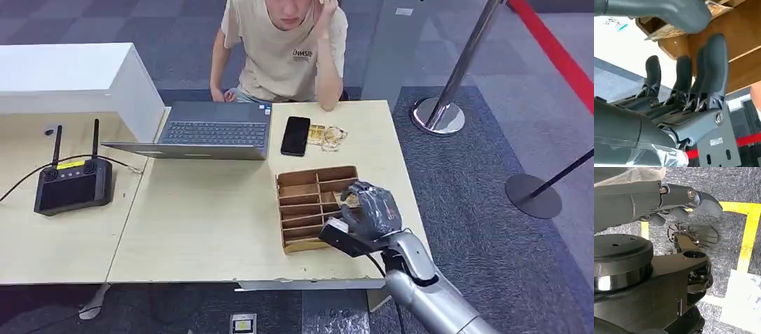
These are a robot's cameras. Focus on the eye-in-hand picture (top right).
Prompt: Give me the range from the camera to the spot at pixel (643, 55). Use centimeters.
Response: 35.6 centimeters

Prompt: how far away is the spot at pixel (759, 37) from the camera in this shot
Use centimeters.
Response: 16.2 centimeters

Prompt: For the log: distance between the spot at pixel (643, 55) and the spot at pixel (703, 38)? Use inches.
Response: 7.1 inches

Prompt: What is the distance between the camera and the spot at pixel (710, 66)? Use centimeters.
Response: 13.7 centimeters

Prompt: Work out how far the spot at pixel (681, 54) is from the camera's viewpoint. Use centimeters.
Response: 19.4 centimeters

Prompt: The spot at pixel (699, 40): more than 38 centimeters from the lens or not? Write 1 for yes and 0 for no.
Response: 0

